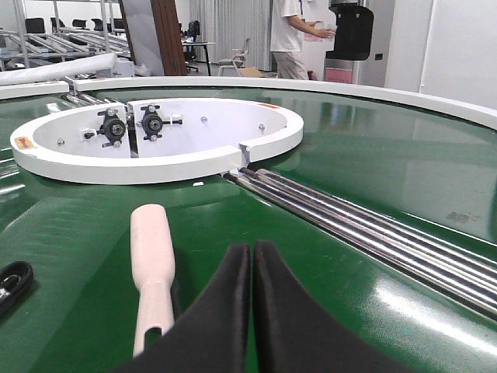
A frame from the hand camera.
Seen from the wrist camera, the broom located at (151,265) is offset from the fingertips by 8.2cm left.
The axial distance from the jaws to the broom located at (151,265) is 17.8cm.
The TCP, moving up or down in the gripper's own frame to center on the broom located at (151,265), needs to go 12.1cm down.
